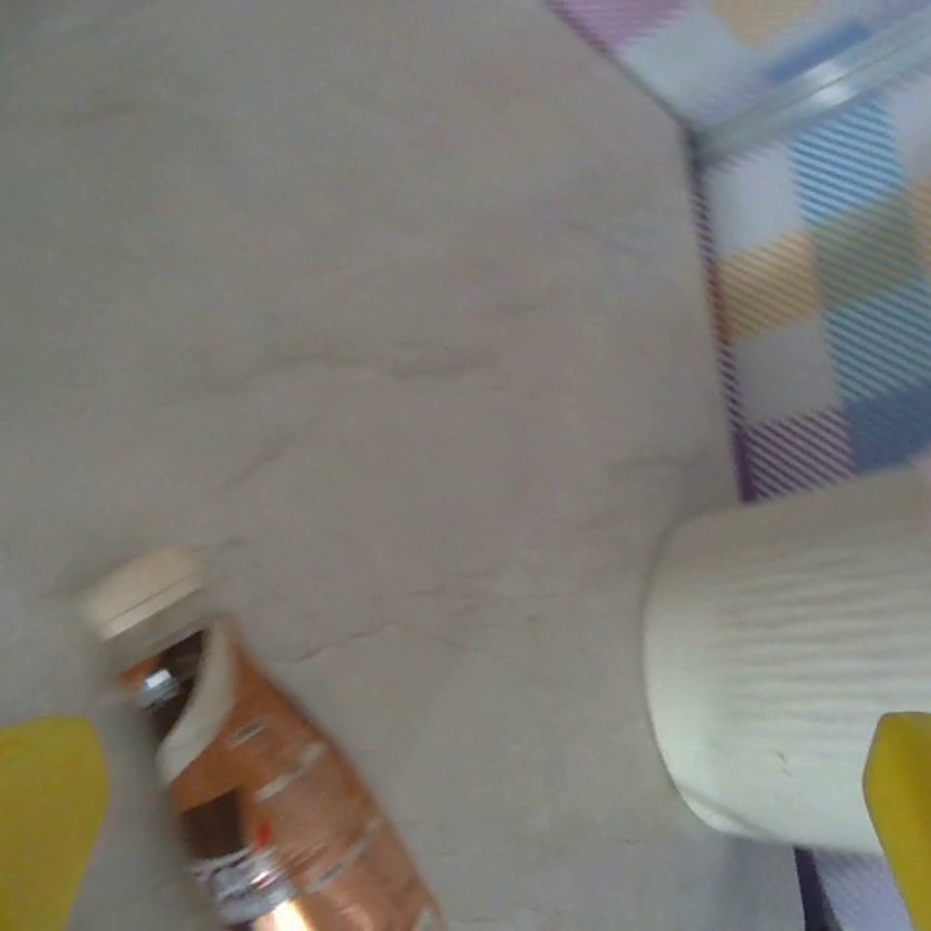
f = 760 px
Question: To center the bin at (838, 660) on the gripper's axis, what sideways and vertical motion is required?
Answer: Right 0.188 metres, down 0.191 metres

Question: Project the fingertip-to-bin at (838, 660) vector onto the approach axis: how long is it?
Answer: 0.243 metres

